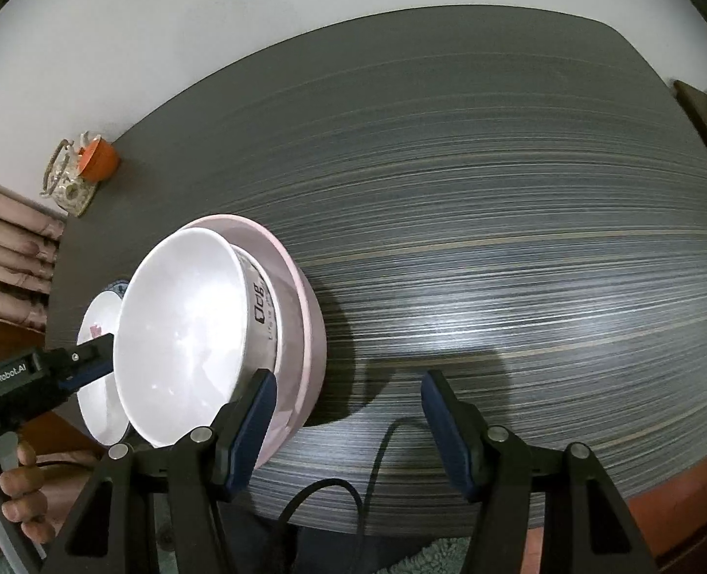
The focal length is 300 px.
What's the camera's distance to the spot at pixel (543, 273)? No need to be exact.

The camera is 7 in from the spot at pixel (543, 273).

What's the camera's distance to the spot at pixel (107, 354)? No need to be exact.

The camera is 6 in from the spot at pixel (107, 354).

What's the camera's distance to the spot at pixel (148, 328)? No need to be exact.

The camera is 6 in from the spot at pixel (148, 328).

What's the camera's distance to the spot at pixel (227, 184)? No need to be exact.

The camera is 11 in from the spot at pixel (227, 184).

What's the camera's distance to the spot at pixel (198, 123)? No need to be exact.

The camera is 13 in from the spot at pixel (198, 123).

